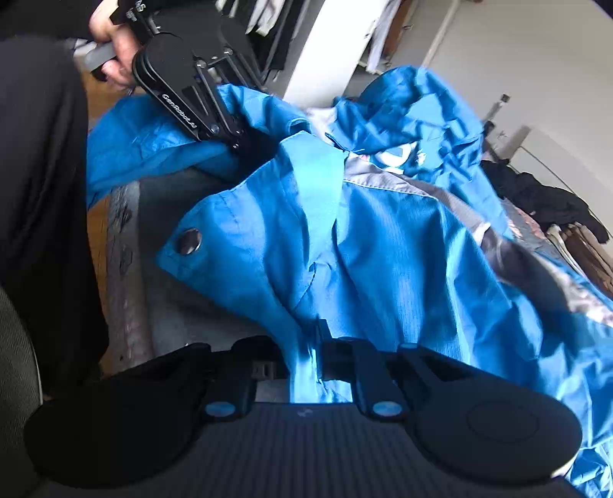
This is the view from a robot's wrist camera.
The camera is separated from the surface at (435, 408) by five centimetres.
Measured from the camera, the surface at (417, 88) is thirty-five centimetres away.
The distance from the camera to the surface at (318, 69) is one hundred sixty-six centimetres.
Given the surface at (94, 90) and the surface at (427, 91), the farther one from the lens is the surface at (94, 90).
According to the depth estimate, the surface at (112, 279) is twenty-four centimetres from the camera.
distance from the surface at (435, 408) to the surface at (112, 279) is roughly twenty-nine centimetres
